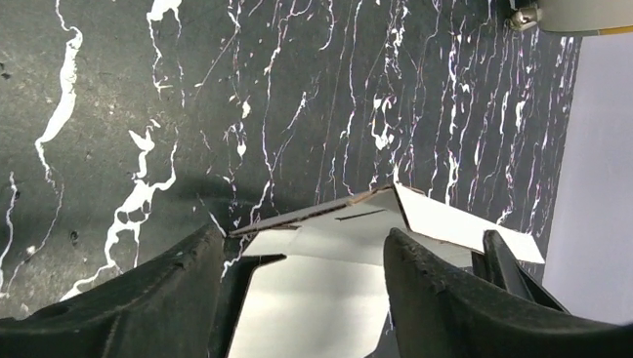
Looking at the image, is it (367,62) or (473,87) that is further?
(473,87)

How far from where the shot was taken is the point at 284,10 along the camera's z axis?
0.819ft

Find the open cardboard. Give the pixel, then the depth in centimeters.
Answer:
[312,328], 29.1 centimeters

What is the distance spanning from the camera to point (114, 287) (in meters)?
0.089

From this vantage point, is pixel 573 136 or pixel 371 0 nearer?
pixel 371 0

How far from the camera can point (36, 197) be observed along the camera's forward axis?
166 millimetres

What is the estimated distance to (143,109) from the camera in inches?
7.66

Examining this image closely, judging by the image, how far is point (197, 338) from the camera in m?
0.120

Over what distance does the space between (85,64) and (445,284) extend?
0.543ft

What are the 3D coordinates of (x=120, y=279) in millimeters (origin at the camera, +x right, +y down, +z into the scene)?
(-45, 23, 95)

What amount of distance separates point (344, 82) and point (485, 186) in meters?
0.276

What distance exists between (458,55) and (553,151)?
368 millimetres

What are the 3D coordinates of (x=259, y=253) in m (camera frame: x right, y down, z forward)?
(-0.034, 0.045, 0.253)

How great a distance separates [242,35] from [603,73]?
741 mm

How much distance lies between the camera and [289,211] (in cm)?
27.0

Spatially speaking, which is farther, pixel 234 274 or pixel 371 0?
pixel 371 0

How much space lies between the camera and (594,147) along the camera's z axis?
0.723 metres

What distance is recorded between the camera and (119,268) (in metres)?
0.193
